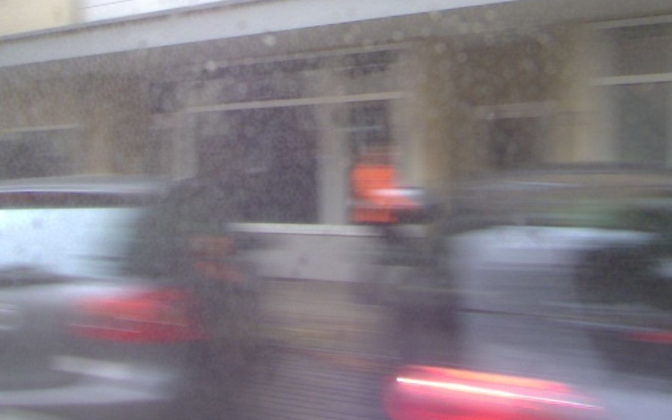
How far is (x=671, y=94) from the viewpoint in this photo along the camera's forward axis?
8.46 metres

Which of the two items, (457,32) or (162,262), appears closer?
(162,262)

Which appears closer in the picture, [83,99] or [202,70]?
[202,70]

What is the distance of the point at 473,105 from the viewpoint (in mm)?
10757

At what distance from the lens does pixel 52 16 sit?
12436 mm

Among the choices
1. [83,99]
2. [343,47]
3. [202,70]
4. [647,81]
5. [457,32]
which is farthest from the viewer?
[83,99]

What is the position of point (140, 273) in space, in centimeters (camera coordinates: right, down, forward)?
(-82, 25, 326)

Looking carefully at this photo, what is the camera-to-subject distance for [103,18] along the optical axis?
11463 millimetres

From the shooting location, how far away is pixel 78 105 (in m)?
12.4

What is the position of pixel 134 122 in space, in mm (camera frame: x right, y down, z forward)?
(-3294, -1373, 12615)

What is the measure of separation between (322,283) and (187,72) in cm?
364

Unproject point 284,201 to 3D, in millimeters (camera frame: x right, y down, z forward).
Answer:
(-708, -118, 10700)

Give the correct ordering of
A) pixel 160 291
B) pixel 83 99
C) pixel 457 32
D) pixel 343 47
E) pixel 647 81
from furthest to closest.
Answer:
1. pixel 83 99
2. pixel 343 47
3. pixel 457 32
4. pixel 647 81
5. pixel 160 291

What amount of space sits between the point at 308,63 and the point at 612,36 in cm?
418

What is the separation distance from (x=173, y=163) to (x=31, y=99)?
2.69m

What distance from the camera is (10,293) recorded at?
315cm

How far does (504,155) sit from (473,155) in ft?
1.33

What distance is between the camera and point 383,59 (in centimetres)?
1103

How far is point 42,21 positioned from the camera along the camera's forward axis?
497 inches

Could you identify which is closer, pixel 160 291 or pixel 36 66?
pixel 160 291

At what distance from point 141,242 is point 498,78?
8042 millimetres

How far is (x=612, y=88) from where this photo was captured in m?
8.71

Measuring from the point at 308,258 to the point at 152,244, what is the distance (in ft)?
23.1
